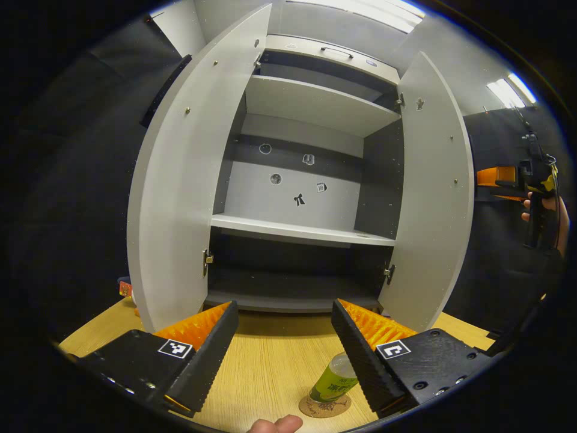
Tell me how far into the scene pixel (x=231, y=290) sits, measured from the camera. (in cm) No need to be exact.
43
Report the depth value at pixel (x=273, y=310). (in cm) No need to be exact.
38
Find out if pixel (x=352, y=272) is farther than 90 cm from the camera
No.
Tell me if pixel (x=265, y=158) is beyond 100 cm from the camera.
No.
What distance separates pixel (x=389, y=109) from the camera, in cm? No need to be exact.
49
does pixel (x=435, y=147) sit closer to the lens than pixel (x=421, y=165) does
Yes.
